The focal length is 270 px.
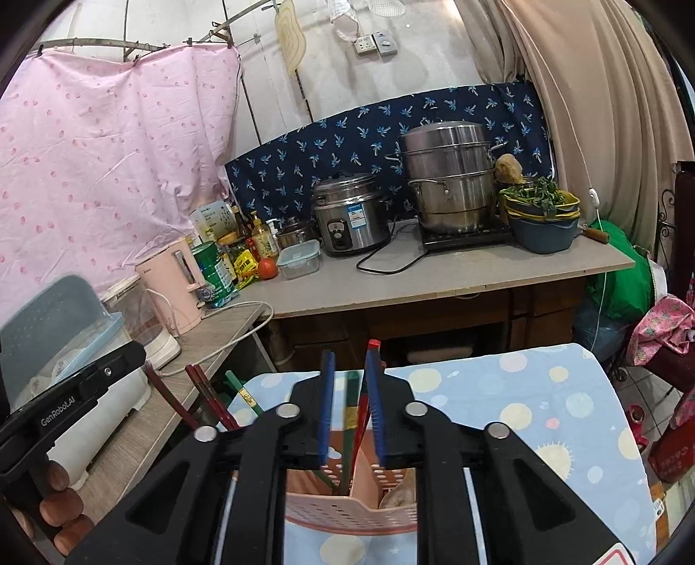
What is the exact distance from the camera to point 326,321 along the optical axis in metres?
0.824

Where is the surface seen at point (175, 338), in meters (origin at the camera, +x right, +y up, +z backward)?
(-0.495, -0.132, -0.645)

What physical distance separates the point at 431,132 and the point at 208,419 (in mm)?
958

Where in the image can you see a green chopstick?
(350,417)

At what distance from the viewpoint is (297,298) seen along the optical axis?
2.426 ft

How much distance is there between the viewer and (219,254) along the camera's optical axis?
2.932ft

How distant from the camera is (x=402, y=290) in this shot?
627 millimetres

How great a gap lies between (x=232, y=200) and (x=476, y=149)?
1.116m

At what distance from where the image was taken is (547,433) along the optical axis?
24.0 centimetres

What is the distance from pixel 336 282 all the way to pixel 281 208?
0.646 meters

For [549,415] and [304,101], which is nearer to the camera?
[549,415]

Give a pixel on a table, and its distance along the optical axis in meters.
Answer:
(543, 413), 0.268 meters

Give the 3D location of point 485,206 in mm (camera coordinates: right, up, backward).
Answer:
(399, 252, -691)

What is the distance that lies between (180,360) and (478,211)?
0.886 m

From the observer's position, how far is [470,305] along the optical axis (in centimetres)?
68.9

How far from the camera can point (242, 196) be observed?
119.1 centimetres

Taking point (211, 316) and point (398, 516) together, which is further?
point (211, 316)

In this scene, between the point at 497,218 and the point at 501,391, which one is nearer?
the point at 501,391

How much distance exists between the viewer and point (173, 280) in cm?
63.4
